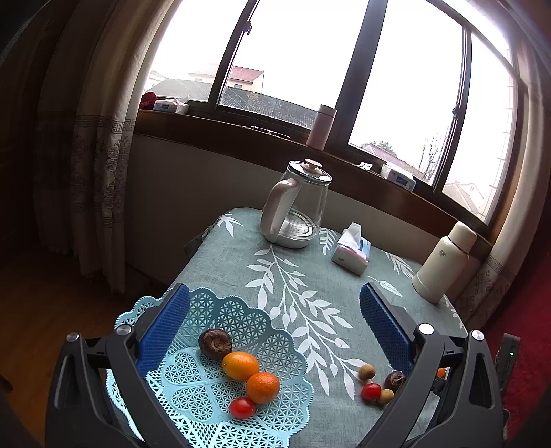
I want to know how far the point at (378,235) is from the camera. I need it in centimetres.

Approximately 76.8 cm.

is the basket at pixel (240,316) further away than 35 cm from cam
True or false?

False.

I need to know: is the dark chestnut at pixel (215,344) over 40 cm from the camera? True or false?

False.

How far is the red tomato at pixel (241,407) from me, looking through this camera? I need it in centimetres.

Approximately 16.1 cm.

